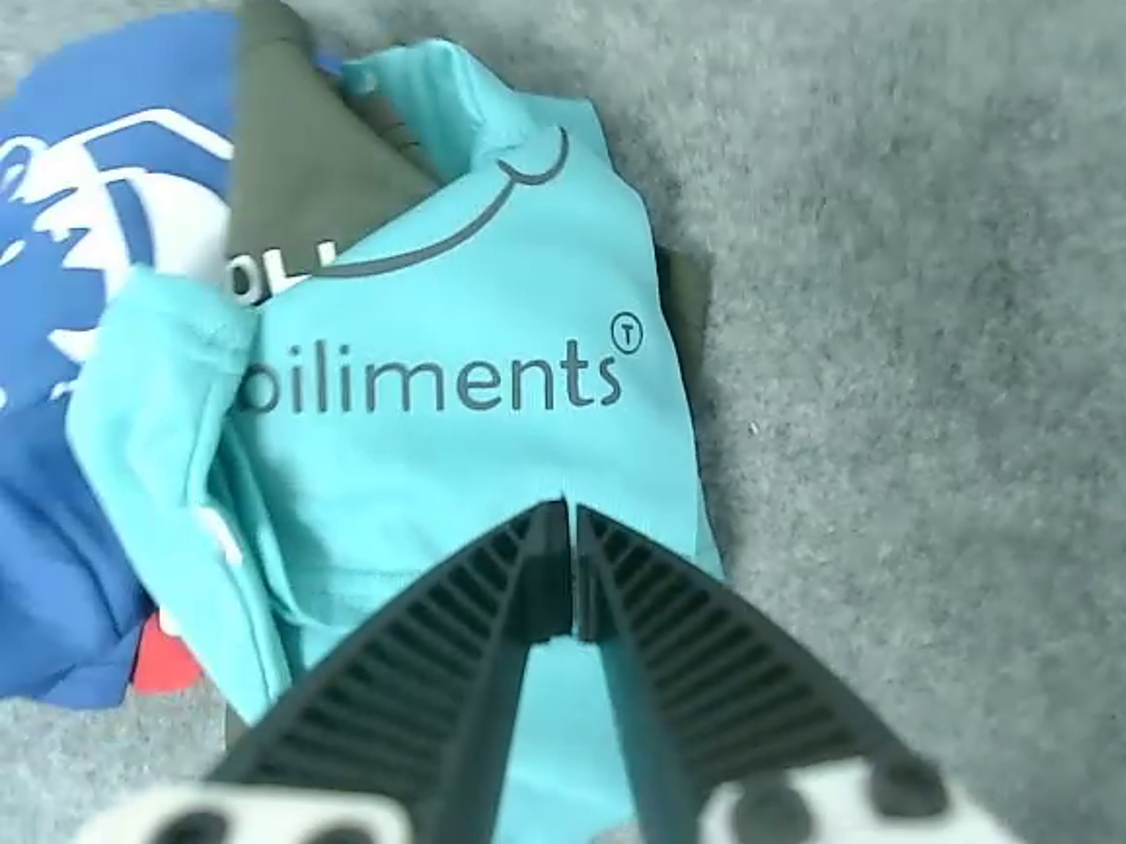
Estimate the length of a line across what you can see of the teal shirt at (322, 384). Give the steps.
Physical span: about 15.8 cm
Opposite edges: (81, 459), (654, 282)
Span in pixels = sqrt((654 - 81)^2 + (459 - 282)^2) = 600 px
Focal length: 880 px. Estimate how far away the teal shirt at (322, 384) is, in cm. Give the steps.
Depth = focal length * physical span / span in pixels = 880 * 15.8 / 600 = 23.2 cm
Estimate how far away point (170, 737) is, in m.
0.30
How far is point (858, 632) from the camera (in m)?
0.28
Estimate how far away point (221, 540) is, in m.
0.21
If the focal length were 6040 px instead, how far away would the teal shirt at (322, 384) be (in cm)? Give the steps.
Depth = focal length * physical span / span in pixels = 6040 * 15.8 / 600 = 159.1 cm
